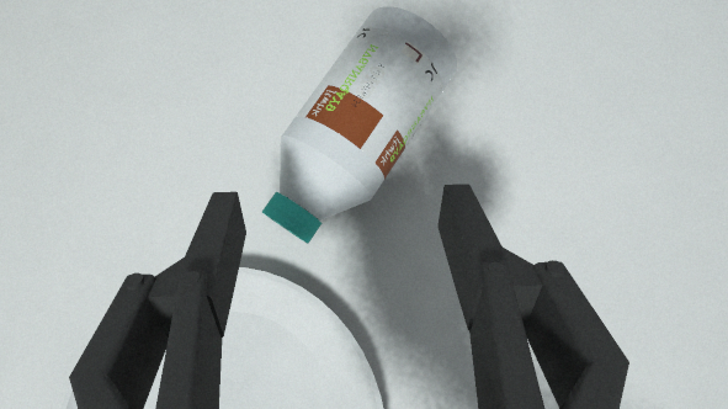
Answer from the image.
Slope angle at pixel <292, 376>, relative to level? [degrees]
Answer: 0
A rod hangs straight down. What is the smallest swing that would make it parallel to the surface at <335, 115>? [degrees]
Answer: 84
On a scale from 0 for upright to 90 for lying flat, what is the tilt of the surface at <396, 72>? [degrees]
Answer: 71
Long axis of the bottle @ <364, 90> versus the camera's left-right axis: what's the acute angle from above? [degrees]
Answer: 57
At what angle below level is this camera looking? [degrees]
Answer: 76
